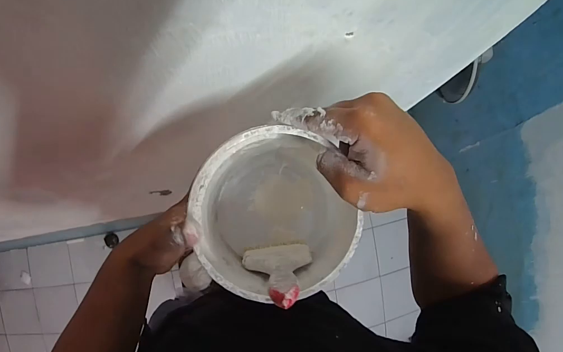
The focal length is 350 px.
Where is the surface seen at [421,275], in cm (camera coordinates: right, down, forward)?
(15.4, 10.1, 33.4)

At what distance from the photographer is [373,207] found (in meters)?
0.25

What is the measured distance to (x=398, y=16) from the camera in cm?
25.5

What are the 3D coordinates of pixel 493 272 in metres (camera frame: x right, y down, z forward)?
(0.235, 0.096, 0.308)

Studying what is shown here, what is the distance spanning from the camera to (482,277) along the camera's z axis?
30.0 cm

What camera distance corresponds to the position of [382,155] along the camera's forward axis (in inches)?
9.01

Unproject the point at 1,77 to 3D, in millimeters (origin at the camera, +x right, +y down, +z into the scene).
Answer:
(-177, -68, 162)

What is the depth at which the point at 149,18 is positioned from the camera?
7.03 inches

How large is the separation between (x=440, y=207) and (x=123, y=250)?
279 millimetres

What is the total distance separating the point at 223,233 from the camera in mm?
405

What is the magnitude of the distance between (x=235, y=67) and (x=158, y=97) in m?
0.08

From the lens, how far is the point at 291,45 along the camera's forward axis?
267 mm

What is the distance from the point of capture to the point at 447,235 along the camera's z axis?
10.33 inches

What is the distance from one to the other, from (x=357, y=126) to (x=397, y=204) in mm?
66

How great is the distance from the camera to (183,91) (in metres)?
0.30
